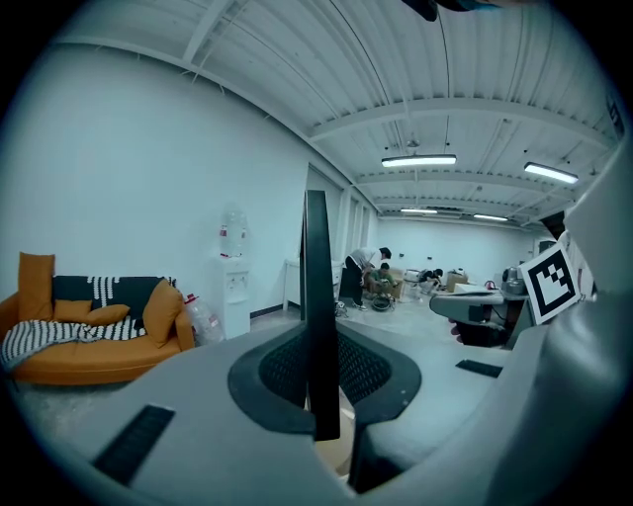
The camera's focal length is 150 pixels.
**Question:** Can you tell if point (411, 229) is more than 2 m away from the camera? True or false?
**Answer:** True.

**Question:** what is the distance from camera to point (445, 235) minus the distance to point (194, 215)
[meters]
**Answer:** It's 3.40 m farther away.

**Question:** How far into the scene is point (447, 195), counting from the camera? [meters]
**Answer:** 3.47 m, roughly.

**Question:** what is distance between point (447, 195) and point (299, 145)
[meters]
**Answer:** Close to 4.31 m.

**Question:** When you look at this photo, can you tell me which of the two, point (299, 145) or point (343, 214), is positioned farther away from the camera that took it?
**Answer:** Point (343, 214), it's more distant.

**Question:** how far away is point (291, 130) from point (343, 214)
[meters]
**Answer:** About 2.35 m.

